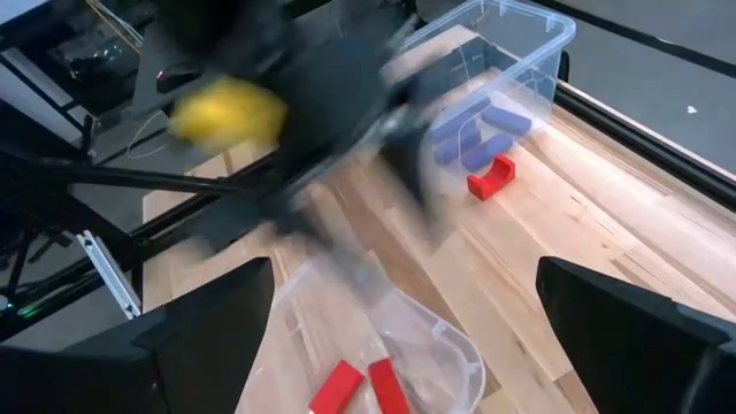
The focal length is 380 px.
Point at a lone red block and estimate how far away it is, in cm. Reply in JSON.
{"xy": [490, 178], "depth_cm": 52.1}
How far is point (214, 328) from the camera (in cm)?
7.5
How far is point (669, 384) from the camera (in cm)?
6.5
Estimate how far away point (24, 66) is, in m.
2.624
